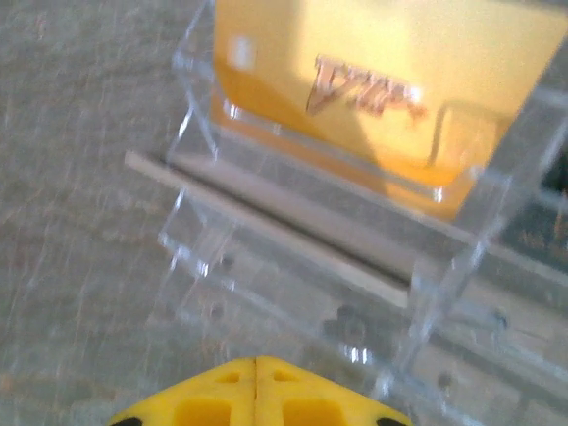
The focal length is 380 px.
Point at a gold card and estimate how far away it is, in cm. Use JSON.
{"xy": [414, 85], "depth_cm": 9.6}
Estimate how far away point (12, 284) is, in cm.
22.4
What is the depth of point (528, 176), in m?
0.091
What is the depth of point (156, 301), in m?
0.200
